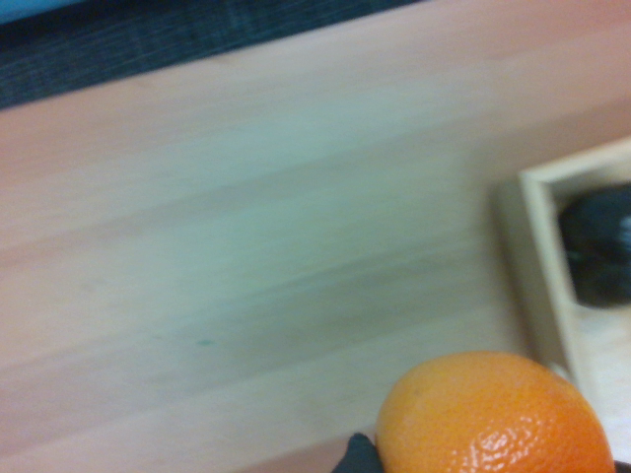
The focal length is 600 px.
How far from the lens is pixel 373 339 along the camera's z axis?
13.74 inches

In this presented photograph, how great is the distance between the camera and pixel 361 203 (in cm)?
35.1

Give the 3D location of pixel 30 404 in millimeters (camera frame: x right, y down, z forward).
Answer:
(-157, 96, 331)

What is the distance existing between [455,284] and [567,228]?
7.3cm

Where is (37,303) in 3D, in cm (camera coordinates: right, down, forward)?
(-15.4, 4.0, 33.3)

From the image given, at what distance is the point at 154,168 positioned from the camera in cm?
34.0

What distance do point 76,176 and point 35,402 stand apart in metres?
0.126

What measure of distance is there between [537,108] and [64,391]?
12.51 inches

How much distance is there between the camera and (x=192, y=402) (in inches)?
13.34

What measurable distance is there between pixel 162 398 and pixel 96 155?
14.2cm

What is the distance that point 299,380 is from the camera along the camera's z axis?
0.345 meters

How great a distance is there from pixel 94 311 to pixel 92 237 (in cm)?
4.1

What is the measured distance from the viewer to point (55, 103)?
337 millimetres

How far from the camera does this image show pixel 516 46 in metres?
0.362

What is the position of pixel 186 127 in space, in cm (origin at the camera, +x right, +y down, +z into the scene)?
(-7.4, -5.9, 34.3)

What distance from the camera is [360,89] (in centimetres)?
35.3

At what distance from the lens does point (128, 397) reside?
13.22 inches

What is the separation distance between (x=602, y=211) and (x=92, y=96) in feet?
0.907
